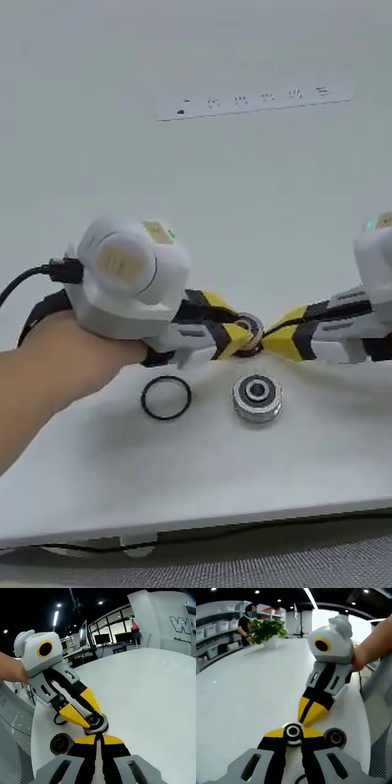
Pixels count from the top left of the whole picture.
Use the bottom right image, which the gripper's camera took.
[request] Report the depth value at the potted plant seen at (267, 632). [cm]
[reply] 58.3 cm
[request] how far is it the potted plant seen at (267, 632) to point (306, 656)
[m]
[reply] 0.393 m
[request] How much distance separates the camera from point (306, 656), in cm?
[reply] 48.1 cm
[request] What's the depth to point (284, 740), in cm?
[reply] 8.0 cm
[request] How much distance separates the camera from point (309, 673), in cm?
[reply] 30.8 cm
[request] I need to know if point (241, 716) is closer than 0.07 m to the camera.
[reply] No
